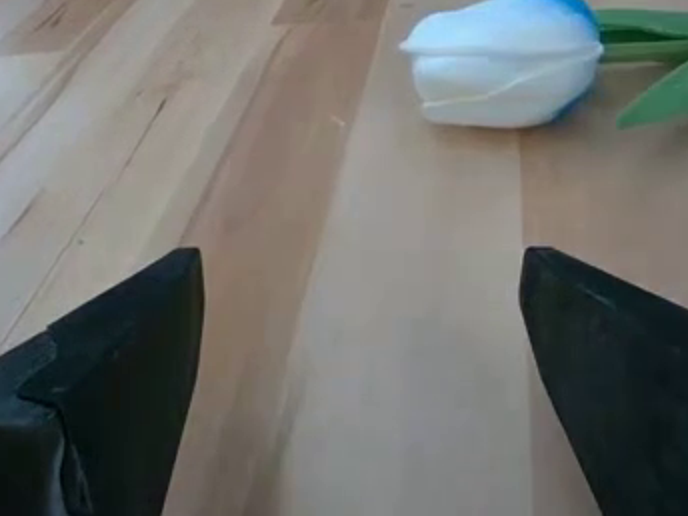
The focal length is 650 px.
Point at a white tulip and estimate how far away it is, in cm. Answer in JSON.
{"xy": [507, 53], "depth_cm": 14.9}
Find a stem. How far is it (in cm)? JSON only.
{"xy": [667, 51], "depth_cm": 16.5}
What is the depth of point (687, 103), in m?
0.143
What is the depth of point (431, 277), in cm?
13.3
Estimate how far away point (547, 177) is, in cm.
15.0
